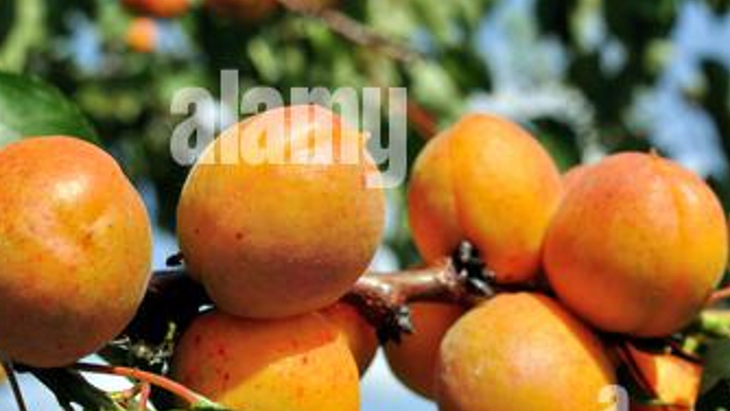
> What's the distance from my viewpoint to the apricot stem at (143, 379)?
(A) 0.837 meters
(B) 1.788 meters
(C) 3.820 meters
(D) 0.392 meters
(D) 0.392 meters
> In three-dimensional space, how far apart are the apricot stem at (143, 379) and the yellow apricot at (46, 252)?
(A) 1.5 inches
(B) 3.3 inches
(A) 1.5 inches
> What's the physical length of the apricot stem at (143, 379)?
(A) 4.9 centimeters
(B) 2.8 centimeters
(B) 2.8 centimeters
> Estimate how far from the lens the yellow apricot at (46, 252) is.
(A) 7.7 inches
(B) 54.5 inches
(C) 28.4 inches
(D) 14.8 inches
(D) 14.8 inches
